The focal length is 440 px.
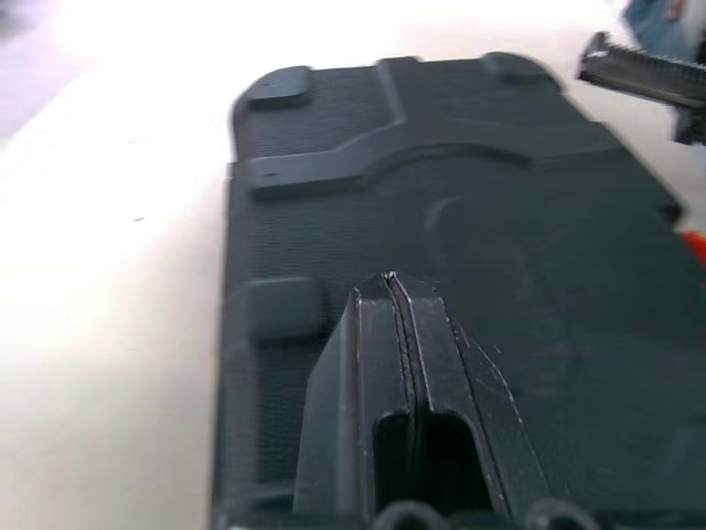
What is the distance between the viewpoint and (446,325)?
0.234 ft

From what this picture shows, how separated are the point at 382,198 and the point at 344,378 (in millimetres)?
66

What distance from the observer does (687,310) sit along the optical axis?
99 mm

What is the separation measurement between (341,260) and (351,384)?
50 mm

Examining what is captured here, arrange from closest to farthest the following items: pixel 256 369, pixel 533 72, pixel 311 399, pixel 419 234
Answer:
pixel 311 399
pixel 256 369
pixel 419 234
pixel 533 72

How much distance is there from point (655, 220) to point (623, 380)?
51mm

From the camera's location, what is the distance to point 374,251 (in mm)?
110

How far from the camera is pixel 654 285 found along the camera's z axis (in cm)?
10.4

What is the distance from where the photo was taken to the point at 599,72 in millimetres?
158

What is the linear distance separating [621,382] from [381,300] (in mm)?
57

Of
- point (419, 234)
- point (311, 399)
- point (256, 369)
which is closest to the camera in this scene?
point (311, 399)

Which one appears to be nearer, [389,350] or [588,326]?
[389,350]

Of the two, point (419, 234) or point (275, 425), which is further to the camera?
point (419, 234)

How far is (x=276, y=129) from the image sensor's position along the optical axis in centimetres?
13.3

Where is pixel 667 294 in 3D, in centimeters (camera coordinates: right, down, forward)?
(7.5, 0.7, 10.2)

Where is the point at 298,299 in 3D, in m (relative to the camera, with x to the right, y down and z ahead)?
(-0.012, 0.008, 0.098)

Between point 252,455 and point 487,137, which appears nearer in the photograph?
point 252,455

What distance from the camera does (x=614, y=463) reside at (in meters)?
0.084

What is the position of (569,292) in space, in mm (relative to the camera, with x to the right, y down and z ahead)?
(51, 6, 102)

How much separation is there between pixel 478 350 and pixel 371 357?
0.056ft

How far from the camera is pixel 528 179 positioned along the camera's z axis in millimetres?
122

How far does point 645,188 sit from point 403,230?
0.074 m

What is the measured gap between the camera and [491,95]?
140 millimetres
